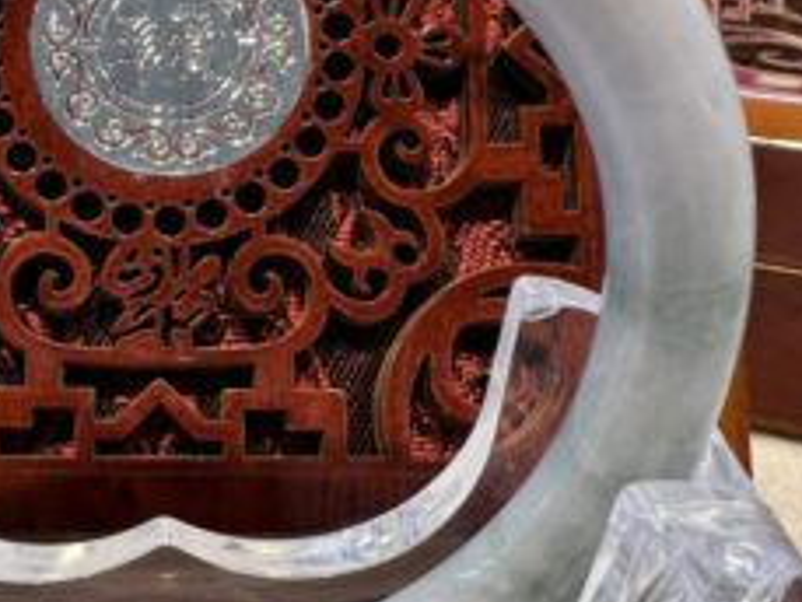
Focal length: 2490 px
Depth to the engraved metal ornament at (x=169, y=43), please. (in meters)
0.205 meters
